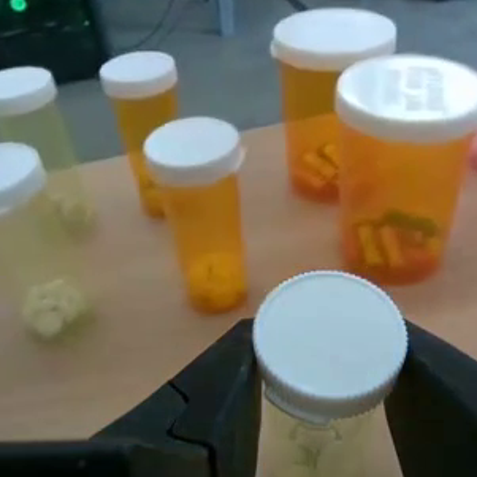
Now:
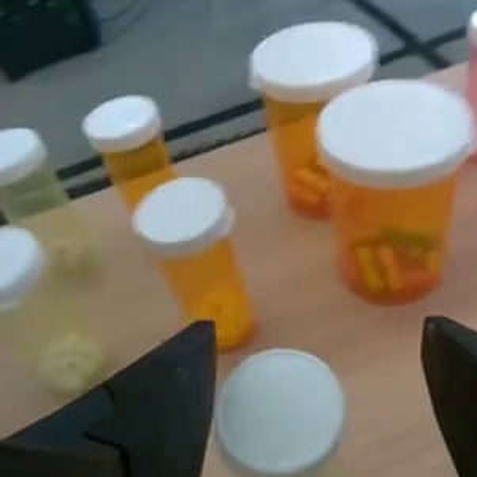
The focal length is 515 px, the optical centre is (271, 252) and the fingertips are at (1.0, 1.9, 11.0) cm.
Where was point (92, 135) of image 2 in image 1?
[107, 78]
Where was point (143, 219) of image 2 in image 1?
[150, 144]
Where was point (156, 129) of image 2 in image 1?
[171, 84]
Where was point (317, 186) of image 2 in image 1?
[323, 171]
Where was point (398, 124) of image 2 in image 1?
[417, 87]
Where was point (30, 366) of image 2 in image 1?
[11, 304]
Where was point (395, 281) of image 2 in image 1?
[395, 257]
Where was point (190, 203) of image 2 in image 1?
[202, 134]
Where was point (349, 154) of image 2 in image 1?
[367, 105]
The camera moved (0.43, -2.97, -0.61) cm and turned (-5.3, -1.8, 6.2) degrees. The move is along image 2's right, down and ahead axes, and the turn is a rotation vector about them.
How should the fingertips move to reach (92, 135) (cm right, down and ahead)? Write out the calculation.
Match in image 1: (107, 78)
Lens distortion: small
Corrected for the turn = (107, 78) rotated by (5.3, 1.8, -6.2) degrees = (98, 44)
Shift in y = 44 - 135 = -91 px
Pixels from centre = 44 - 252 = -208 px
Depth = (focal length * move down - pixels from centre * move ahead) / shift = (515 * (-2.97) - (-208) * (-0.61)) / (-91) = (-1529.55 - 126.88) / (-91) = -1656.43 / (-91) = 18.2 cm
Right of the camera = (x - centre x) * depth / focal length = (92 - 271) * 18.2 / 515 = -6.3 cm
Down from the camera = (y - centre y) * depth / focal length = (135 - 252) * 18.2 / 515 = -4.1 cm
Offset = (right, down, depth) - fingertips = (-6.3, -4.1, 18.2) - (1.0, 1.9, 11.0) = (-7.3, -6.0, 7.2) cm
Would the fingertips close on that exact spot? no
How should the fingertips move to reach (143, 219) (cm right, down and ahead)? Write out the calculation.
Match in image 1: (150, 144)
Lens distortion: small
Corrected for the turn = (150, 144) rotated by (5.3, 1.8, -6.2) degrees = (151, 107)
Shift in y = 107 - 219 = -112 px
Pixels from centre = 107 - 252 = -145 px
Depth = (focal length * move down - pixels from centre * move ahead) / shift = (515 * (-2.97) - (-145) * (-0.61)) / (-112) = (-1529.55 - 88.45) / (-112) = -1618 / (-112) = 14.4 cm
Right of the camera = (x - centre x) * depth / focal length = (143 - 271) * 14.4 / 515 = -3.6 cm
Down from the camera = (y - centre y) * depth / focal length = (219 - 252) * 14.4 / 515 = -0.9 cm
Offset = (right, down, depth) - fingertips = (-3.6, -0.9, 14.4) - (1.0, 1.9, 11.0) = (-4.6, -2.8, 3.4) cm
Would the fingertips close on that exact spot? no
